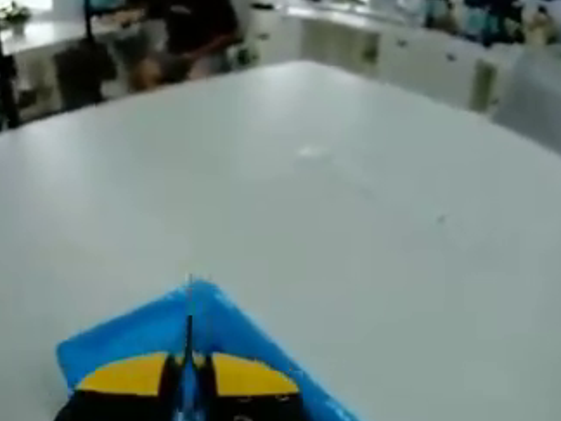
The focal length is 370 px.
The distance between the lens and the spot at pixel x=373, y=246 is 40 cm.
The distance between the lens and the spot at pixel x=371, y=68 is 301 cm.
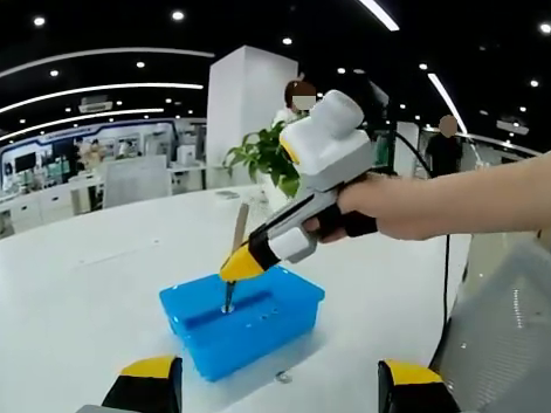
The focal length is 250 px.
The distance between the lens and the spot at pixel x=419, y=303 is 33 cm.
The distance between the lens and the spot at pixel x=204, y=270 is 43 cm.
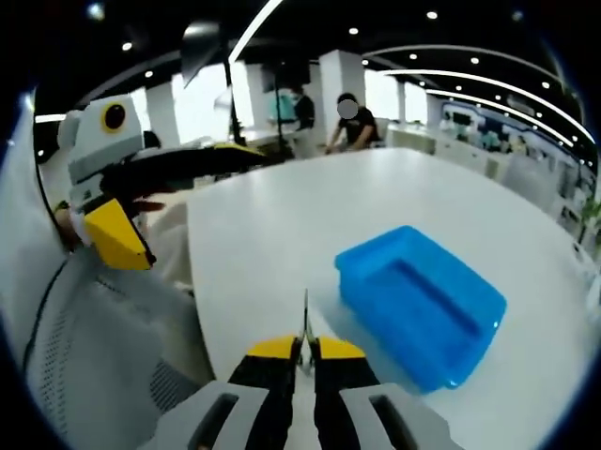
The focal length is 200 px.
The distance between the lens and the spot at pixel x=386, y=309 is 15 cm.
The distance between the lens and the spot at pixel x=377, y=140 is 182 cm.
